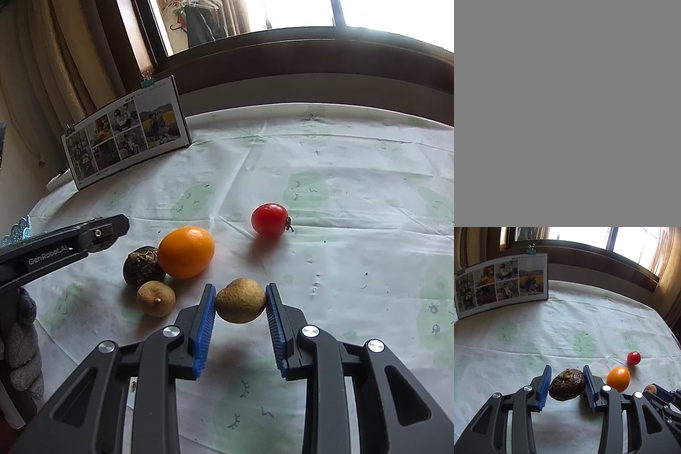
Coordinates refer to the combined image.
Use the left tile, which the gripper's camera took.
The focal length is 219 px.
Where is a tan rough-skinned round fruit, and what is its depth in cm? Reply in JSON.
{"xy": [241, 301], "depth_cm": 10.7}
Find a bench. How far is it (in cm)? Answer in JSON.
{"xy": [367, 249], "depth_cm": 14.6}
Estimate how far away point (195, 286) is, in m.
0.161
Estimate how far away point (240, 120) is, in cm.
38.4
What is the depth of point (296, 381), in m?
0.100
